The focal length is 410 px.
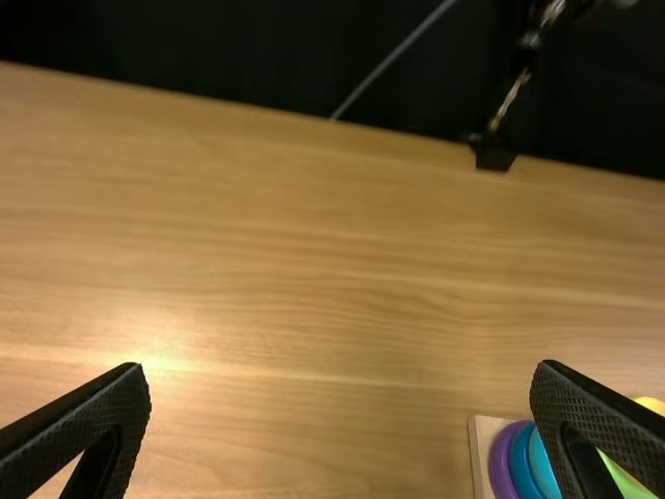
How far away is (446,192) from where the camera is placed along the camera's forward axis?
509 mm

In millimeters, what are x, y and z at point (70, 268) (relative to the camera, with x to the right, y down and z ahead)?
(-231, 18, 350)

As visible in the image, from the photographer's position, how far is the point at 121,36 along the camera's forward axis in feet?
1.688

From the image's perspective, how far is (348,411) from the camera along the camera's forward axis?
324 millimetres

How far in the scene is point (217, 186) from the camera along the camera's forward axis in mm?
441

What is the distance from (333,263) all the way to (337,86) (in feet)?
0.946

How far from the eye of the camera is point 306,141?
515mm

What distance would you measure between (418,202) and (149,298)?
1.019 ft

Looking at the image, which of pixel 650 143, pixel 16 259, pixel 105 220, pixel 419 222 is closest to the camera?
pixel 16 259

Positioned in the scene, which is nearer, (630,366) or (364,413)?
(364,413)

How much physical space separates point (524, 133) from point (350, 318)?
45.0 centimetres

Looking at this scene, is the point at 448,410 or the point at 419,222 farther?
the point at 419,222

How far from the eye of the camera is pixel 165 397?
30.4 cm

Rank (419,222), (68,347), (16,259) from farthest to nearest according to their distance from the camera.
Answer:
(419,222) → (16,259) → (68,347)

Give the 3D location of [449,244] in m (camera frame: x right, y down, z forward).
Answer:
(0.127, -0.003, 0.456)

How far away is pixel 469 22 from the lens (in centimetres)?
51.5

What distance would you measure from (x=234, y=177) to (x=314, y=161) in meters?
0.100

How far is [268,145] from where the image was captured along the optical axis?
49.7cm

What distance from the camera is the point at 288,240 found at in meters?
0.415

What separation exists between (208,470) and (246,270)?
0.554 feet

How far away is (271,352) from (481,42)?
1.564 ft

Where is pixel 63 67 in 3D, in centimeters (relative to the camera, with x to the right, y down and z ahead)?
(-36.8, -24.4, 54.4)

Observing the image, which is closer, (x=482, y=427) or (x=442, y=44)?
(x=482, y=427)
